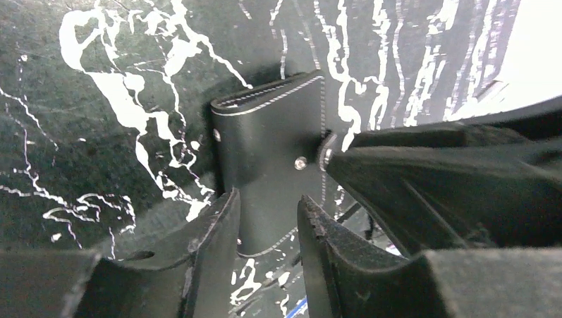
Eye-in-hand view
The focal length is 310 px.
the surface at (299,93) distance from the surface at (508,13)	406 mm
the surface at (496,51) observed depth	433 mm
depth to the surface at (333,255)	75 mm
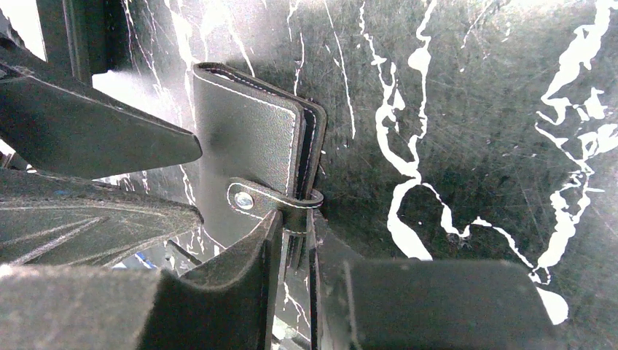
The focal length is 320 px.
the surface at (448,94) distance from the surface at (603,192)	49 mm
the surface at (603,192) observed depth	84 mm
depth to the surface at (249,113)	139 mm
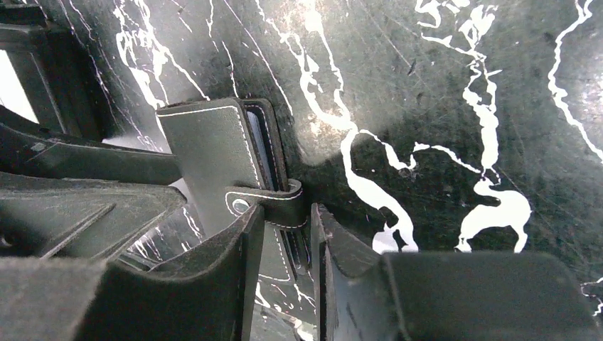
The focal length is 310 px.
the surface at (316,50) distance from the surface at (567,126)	81 mm
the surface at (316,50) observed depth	115 mm
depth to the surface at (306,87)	125 mm
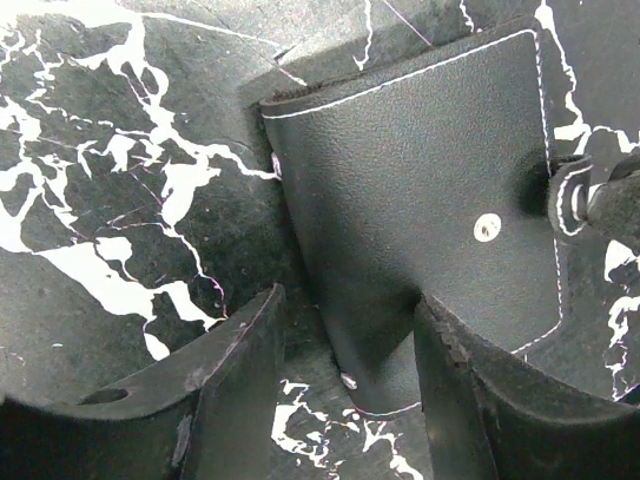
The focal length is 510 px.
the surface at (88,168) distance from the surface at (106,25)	33 mm
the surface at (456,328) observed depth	110 mm
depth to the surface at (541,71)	143 mm
